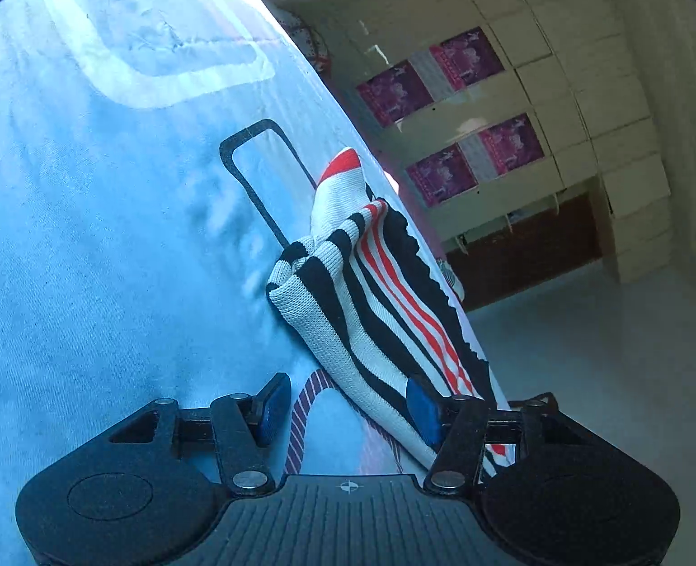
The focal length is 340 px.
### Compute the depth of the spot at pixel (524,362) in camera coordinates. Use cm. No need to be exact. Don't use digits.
two hundred ninety-four centimetres

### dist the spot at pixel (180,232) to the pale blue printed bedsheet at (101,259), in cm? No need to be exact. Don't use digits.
four centimetres

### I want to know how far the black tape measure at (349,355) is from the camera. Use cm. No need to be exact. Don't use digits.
no black tape measure in view

